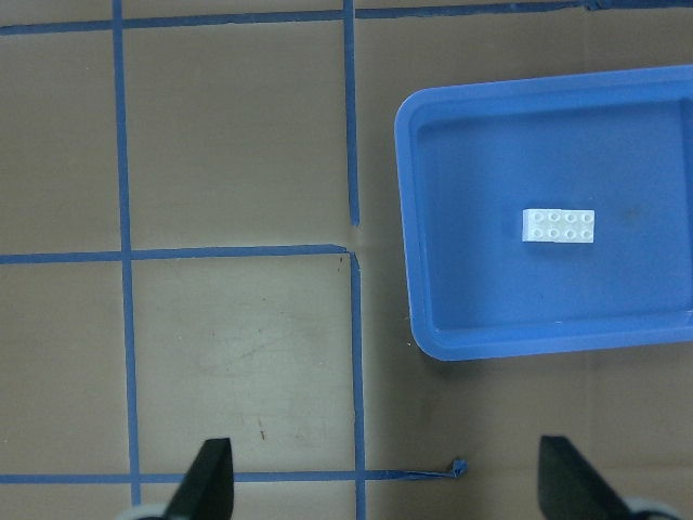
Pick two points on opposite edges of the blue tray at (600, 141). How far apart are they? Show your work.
True size ~ 26.5 cm
Opposite edges: (541, 78), (565, 351)
Size in pixels = sqrt((565 - 541)**2 + (351 - 78)**2) = 274 px
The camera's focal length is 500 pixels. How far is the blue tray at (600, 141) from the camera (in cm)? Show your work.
Distance = focal length * true size / size in pixels = 500 * 26.5 / 274 = 48.4 cm
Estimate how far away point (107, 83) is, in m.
0.523
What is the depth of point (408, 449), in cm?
52.8
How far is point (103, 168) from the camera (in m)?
0.526
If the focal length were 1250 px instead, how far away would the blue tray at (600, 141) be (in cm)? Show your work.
Distance = focal length * true size / size in pixels = 1250 * 26.5 / 274 = 120.9 cm
